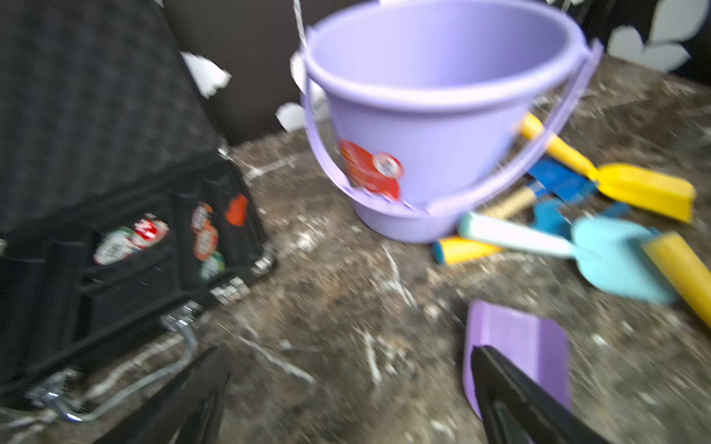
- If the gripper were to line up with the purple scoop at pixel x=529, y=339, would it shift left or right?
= right
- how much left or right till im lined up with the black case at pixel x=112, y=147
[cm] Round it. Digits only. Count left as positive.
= 30
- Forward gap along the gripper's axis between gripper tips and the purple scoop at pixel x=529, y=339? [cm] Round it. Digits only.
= 7
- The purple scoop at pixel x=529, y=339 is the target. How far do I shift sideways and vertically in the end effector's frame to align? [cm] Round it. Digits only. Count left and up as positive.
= -14, -8
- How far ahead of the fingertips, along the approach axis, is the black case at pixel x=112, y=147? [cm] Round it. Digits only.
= 26
